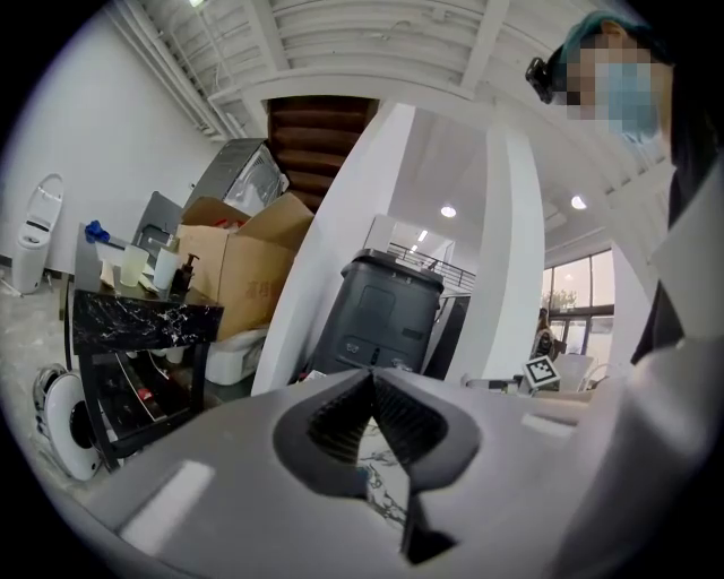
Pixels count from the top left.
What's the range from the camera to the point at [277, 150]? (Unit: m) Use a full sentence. The distance from the camera to the point at [277, 150] is 1.69 m.
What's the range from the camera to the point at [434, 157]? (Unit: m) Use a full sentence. The distance from the camera to the point at [434, 157] is 3.30 m.
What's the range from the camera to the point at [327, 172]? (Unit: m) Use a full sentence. The distance from the camera to the point at [327, 172] is 1.75 m.
